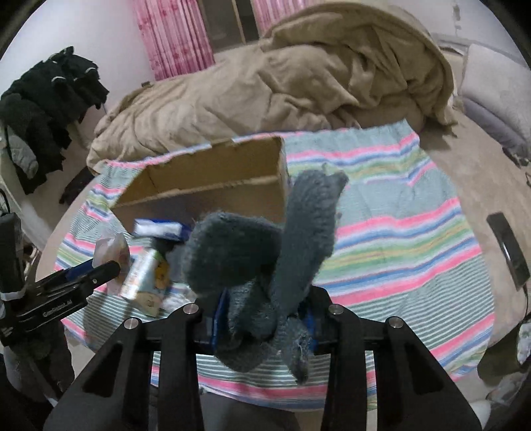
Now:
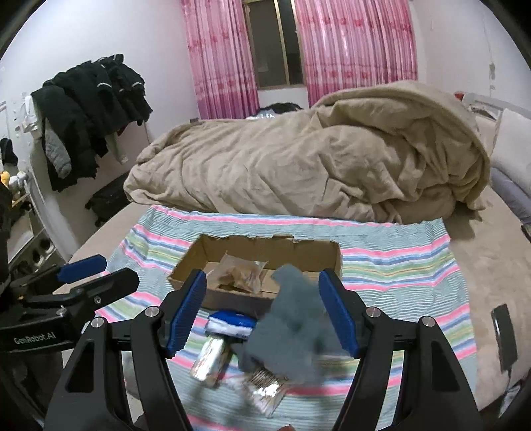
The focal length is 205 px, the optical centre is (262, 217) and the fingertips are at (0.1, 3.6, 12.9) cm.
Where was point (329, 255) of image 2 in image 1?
[273, 151]
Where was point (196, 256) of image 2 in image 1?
[144, 186]
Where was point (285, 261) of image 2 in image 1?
[230, 170]
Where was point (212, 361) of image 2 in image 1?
[142, 276]
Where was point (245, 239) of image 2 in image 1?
[186, 157]
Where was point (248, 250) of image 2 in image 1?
[191, 169]
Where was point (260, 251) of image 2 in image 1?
[202, 165]
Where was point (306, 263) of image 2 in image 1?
[252, 167]
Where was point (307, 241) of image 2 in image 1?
[247, 142]
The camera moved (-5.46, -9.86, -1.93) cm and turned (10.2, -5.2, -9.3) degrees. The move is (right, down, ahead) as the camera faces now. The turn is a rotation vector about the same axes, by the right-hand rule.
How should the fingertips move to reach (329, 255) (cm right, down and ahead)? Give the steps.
Same point in image 1: (273, 151)
Lens distortion: small
Without the rotation = (273, 151) rotated by (-10.2, 5.2, 9.3) degrees = (298, 193)
Parallax in y = 193 - 255 = -62 px
Pixels from centre = 193 - 217 = -24 px
Depth = (focal length * move down - pixels from centre * move ahead) / parallax = (205 * (-9.86) - (-24) * (-1.93)) / (-62) = (-2021.3 - 46.32) / (-62) = -2067.62 / (-62) = 33.3 cm
Right of the camera ≈ 11.5 cm
Down from the camera ≈ 6.6 cm
From the fingertips = (right, down, depth) - fingertips = (11.5, 6.6, 33.3) - (0.1, 3.6, 12.9) = (11.4, 3.0, 20.4) cm
Between the fingers? no
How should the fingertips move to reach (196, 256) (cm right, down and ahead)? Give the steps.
Same point in image 1: (144, 186)
Lens distortion: too large to triangulate
Estimated depth ≈ 36.6 cm
Right of the camera ≈ -12.3 cm
Down from the camera ≈ 7.3 cm
From the fingertips = (right, down, depth) - fingertips = (-12.3, 7.3, 36.6) - (0.1, 3.6, 12.9) = (-12.4, 3.7, 23.7) cm
Between the fingers? no
